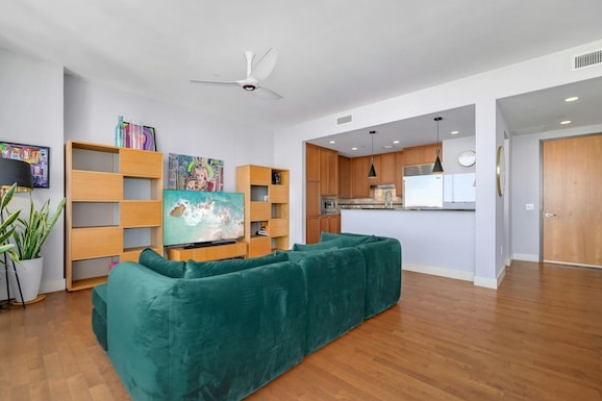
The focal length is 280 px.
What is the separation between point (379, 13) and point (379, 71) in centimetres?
117

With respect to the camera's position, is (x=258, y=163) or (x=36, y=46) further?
(x=258, y=163)

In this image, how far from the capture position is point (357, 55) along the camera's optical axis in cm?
342

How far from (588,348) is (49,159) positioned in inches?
229

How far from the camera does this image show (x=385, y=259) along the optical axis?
2.94 m

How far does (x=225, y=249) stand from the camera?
502cm

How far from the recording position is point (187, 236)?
4597 millimetres

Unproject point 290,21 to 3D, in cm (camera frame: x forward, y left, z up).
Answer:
(276, 12, 174)

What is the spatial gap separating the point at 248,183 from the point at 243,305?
4203mm

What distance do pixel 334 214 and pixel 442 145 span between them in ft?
9.57

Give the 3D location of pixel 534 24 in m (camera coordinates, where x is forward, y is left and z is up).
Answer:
(2.92, -2.31, 1.74)

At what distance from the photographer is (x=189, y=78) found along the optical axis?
3.93 meters

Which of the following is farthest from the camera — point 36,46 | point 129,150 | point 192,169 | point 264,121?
point 264,121

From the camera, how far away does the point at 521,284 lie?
4044mm

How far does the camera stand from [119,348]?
5.10 feet

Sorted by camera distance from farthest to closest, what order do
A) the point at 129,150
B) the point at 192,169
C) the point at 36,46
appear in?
the point at 192,169 > the point at 129,150 > the point at 36,46

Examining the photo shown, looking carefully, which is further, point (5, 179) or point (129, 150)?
point (129, 150)

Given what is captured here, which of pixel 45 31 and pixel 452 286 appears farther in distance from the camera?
pixel 452 286

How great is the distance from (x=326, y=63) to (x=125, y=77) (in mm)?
2822

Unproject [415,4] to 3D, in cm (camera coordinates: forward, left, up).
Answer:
(260, -101, 175)

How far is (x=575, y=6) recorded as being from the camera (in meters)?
2.70

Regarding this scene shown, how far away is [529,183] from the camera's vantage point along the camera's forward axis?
228 inches

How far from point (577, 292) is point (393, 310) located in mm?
2675
